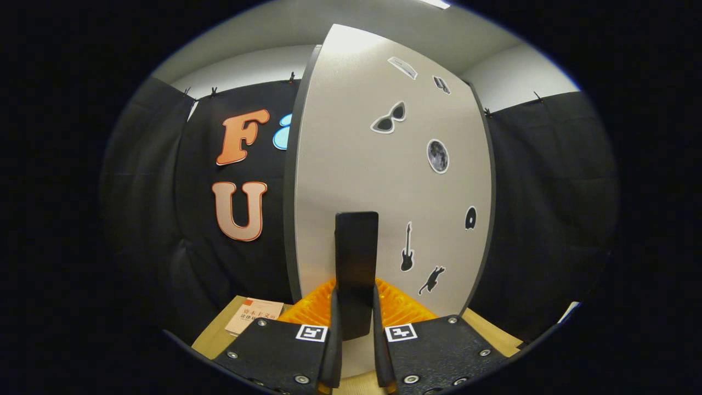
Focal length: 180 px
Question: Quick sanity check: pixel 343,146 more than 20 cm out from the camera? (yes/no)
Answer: No

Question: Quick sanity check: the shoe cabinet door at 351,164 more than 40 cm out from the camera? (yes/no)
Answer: No

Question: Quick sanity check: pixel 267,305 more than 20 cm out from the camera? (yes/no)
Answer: Yes

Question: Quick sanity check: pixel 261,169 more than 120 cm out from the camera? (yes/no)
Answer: No

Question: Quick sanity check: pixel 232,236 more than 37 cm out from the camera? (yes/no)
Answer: Yes

